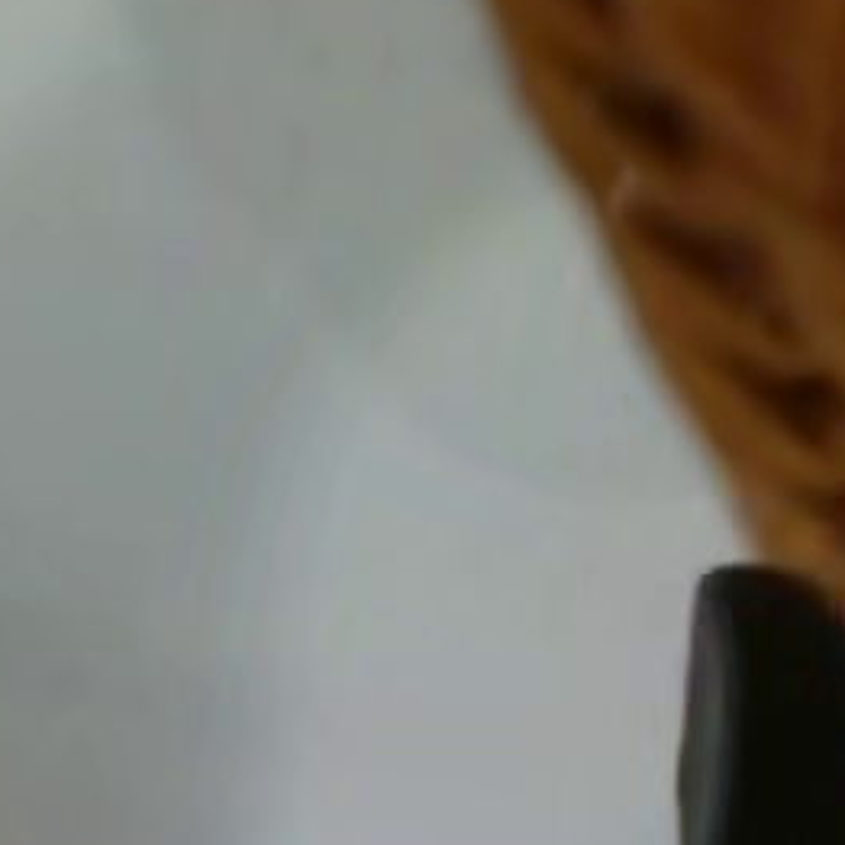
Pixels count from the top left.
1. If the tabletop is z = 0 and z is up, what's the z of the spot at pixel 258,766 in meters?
0.000 m
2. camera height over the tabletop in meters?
0.213 m
